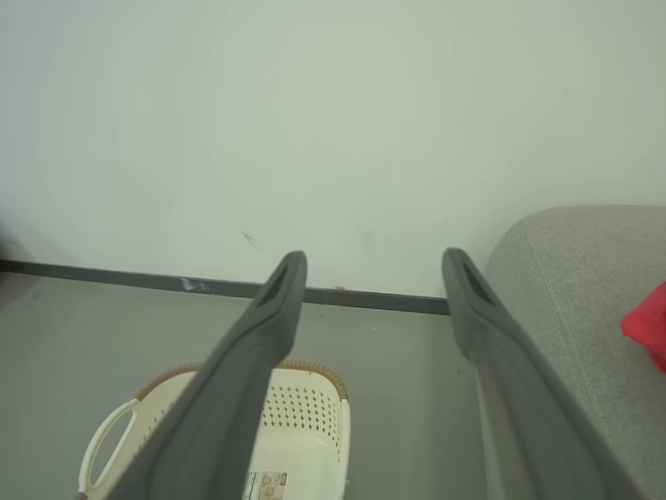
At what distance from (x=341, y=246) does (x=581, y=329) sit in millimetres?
454

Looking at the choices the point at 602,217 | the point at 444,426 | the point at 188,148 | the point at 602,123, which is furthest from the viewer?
the point at 188,148

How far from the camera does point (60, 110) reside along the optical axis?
651 millimetres

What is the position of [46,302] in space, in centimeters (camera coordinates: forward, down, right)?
(88.8, 13.1, -71.3)

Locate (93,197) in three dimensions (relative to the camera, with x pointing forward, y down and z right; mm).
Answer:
(764, -112, -511)

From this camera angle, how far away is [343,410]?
1.345ft

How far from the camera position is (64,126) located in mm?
670

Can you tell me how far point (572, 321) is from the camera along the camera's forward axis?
269mm

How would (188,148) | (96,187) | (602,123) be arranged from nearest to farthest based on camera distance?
1. (602,123)
2. (188,148)
3. (96,187)

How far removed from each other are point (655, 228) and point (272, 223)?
0.570 m

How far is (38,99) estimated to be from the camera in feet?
2.127

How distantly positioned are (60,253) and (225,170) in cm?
60.1

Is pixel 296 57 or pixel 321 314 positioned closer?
pixel 296 57

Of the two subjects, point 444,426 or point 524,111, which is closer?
point 524,111

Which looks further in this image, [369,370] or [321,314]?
[321,314]

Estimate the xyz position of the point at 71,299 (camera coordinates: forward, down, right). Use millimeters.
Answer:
(888, 124, -649)

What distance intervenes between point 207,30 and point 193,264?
1.605 feet

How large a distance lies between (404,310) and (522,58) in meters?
0.497

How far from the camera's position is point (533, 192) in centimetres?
50.8

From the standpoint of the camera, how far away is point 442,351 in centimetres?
64.5

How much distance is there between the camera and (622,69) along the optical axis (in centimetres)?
38.6

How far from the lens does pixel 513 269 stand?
1.229ft

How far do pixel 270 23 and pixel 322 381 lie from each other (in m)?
0.494
